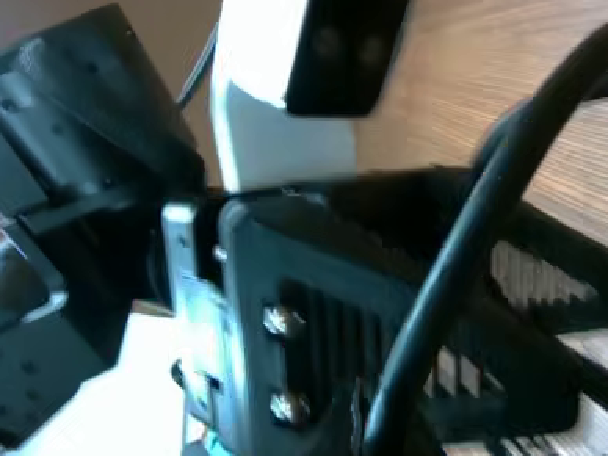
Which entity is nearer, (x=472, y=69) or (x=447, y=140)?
(x=472, y=69)

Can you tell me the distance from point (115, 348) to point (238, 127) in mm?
118

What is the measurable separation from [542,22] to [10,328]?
1.113 ft

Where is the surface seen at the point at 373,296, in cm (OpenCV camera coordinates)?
(1.5, 1.4, 10.5)

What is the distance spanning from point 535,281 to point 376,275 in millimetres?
67

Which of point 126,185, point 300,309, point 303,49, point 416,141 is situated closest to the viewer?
point 300,309

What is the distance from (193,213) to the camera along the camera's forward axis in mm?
136

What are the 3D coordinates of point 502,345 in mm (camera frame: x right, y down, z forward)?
(36, 22, 89)

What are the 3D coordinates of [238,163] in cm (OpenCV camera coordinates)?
(-1.8, -1.9, 15.2)

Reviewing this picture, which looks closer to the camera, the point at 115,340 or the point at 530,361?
the point at 530,361

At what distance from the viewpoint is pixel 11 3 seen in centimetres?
71.3

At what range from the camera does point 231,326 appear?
0.398ft

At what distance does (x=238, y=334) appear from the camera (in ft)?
0.39

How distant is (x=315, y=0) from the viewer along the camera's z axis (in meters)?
0.13

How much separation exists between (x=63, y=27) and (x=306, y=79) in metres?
0.09

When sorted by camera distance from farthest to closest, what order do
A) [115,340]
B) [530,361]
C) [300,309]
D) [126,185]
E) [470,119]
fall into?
[470,119], [115,340], [126,185], [300,309], [530,361]

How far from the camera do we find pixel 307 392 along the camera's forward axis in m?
0.12

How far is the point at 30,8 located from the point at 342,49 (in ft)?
2.36

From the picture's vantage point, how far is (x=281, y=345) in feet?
0.38

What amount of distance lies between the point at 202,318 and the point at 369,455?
0.07 metres

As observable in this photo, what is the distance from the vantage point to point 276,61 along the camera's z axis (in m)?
0.14

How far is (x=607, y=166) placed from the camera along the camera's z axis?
0.26m

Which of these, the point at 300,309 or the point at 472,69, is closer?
the point at 300,309
